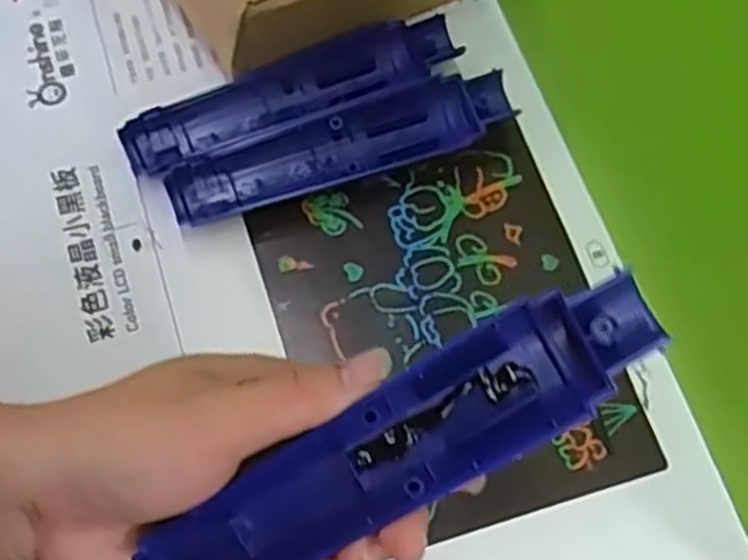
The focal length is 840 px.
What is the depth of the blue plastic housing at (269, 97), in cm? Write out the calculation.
Edge pixels: (127, 157), (448, 31)
Real size ≈ 16.7 cm
Apparent size = √((448 - 127)² + (157 - 31)²) = 345 px
Distance from the camera = focal length × real size / apparent size = 840 × 16.7 / 345 = 40.7 cm
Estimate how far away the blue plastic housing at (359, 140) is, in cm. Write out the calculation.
Edge pixels: (175, 213), (506, 91)
Real size ≈ 17.1 cm
Apparent size = √((506 - 175)² + (213 - 91)²) = 353 px
Distance from the camera = focal length × real size / apparent size = 840 × 17.1 / 353 = 40.7 cm
